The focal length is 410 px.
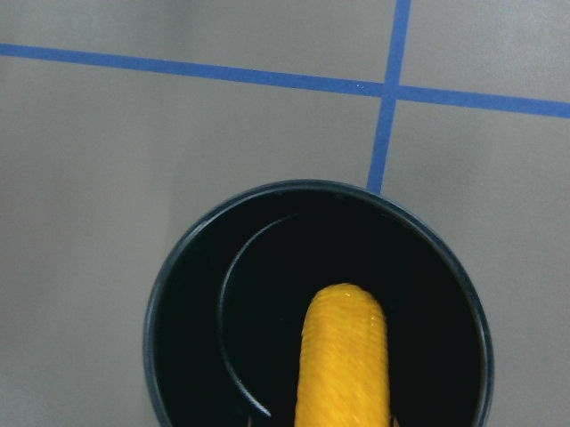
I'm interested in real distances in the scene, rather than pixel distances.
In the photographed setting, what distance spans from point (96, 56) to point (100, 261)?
0.546ft

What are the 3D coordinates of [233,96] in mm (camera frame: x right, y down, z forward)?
(-39, -87, 309)

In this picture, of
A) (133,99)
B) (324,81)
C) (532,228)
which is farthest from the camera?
(133,99)

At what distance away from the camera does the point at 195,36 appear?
31.7cm

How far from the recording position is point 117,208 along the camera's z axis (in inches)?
12.75

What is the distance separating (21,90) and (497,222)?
386 mm

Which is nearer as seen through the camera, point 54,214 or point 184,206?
point 184,206

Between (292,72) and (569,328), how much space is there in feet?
0.827

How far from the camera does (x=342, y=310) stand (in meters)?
0.218

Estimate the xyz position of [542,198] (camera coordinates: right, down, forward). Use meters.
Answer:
(0.167, -0.009, 0.266)

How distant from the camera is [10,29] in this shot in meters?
0.351

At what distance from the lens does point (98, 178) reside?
0.328 meters

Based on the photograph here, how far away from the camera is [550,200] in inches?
10.42

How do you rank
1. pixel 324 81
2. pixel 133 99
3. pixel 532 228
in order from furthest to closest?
pixel 133 99 → pixel 324 81 → pixel 532 228

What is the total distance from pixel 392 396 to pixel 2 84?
397 mm

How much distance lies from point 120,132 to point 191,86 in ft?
0.224

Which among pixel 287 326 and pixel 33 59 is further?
pixel 33 59

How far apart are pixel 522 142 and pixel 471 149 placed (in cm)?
3.2

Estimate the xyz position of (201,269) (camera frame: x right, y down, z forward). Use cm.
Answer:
(-5.4, 3.8, 26.8)

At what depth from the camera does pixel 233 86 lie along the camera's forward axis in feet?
1.015

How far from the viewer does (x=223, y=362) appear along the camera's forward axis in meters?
0.294

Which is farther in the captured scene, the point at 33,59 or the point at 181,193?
the point at 33,59

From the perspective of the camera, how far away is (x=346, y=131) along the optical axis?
11.49 inches
